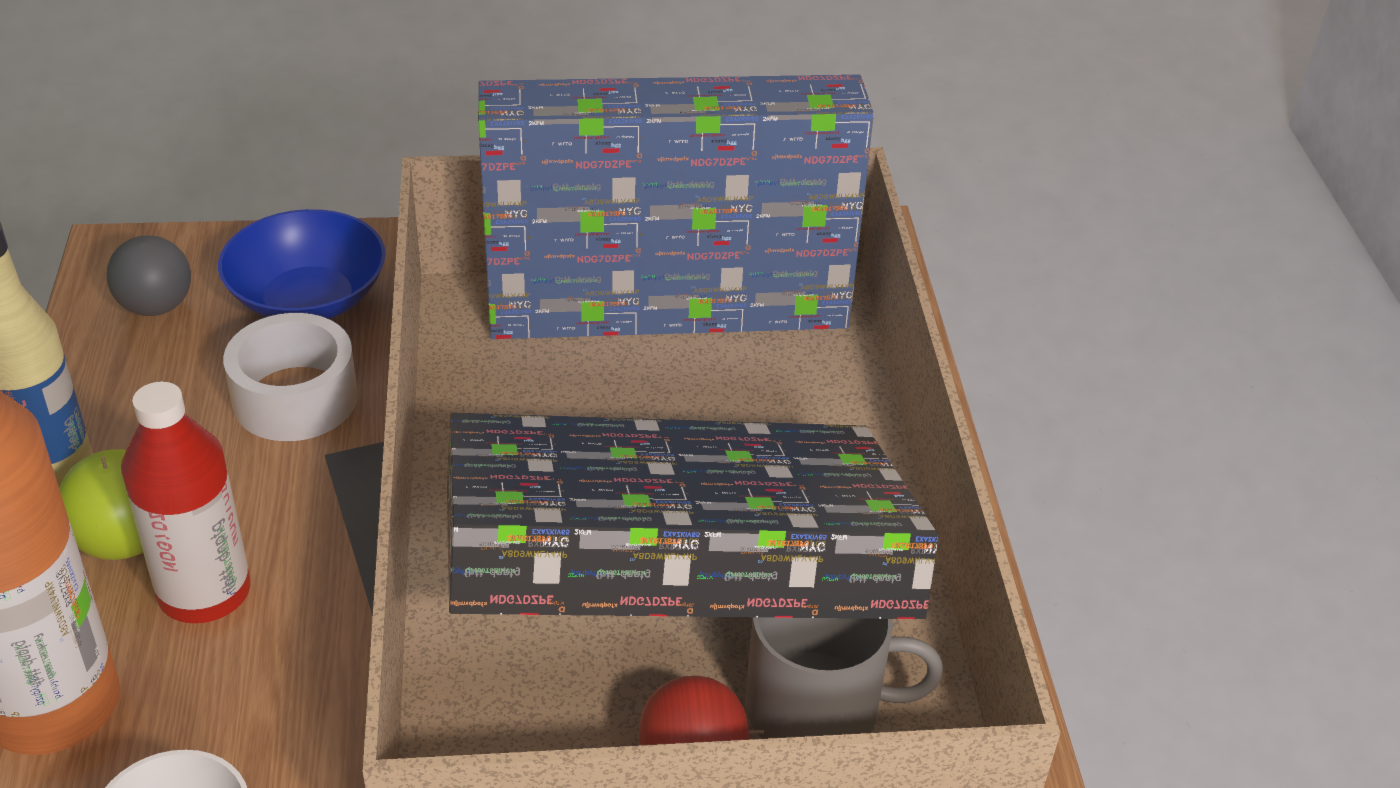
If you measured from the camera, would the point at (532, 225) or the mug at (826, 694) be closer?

The mug at (826, 694)

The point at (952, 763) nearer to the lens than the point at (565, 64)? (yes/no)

Yes

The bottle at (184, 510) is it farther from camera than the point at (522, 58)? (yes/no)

No

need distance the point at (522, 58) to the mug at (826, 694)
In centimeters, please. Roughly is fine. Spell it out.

Two hundred nineteen centimetres

